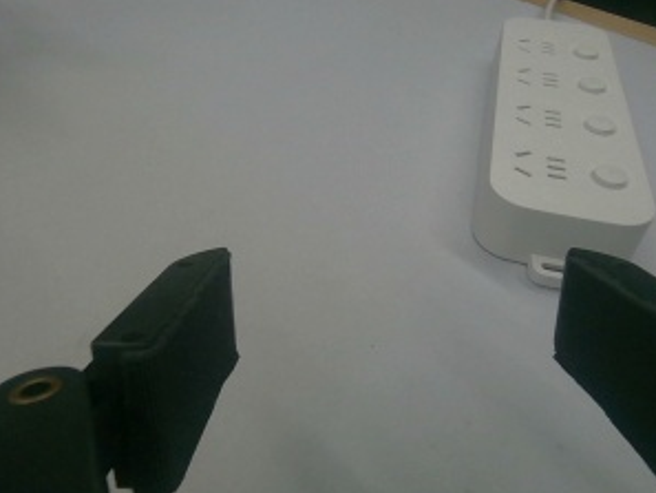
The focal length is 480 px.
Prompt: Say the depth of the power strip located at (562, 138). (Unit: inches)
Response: Estimated at 8.7 in.

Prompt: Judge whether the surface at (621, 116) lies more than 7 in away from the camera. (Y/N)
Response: Y

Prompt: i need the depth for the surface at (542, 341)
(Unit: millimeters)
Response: It's 181 mm away.

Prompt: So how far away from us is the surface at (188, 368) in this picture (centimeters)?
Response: Approximately 7.4 cm.

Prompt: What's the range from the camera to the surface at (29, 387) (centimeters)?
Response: Around 6.3 cm.

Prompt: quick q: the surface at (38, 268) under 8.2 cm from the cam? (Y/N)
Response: N

